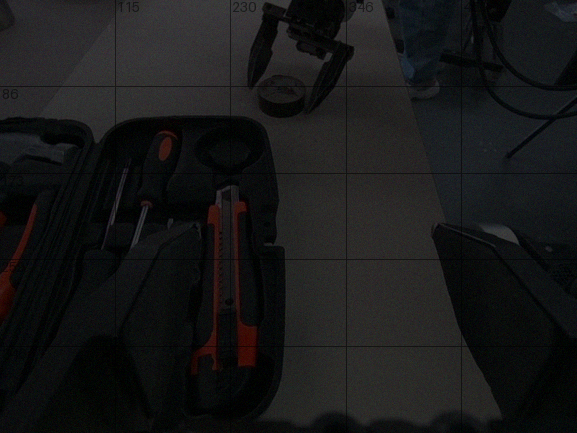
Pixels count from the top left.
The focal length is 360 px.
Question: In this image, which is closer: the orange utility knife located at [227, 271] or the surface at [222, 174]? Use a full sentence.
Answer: In the depth comparison of the orange utility knife located at [227, 271] and the surface at [222, 174], the closer one is the orange utility knife located at [227, 271].

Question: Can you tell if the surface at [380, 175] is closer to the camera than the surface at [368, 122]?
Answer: Yes

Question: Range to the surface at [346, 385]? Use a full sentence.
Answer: The range from the camera to the surface at [346, 385] is 8.3 inches.

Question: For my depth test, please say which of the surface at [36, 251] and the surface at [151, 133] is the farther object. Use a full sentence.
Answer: Comparing the surface at [36, 251] with the surface at [151, 133], the object at greater depth is the surface at [151, 133].

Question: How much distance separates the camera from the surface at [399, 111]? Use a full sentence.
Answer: The camera's distance to the surface at [399, 111] comes out to 15.1 inches.

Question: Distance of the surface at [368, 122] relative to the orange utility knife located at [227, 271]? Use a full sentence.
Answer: The real-world distance between the orange utility knife located at [227, 271] and the surface at [368, 122] is approximately 9.0 inches.

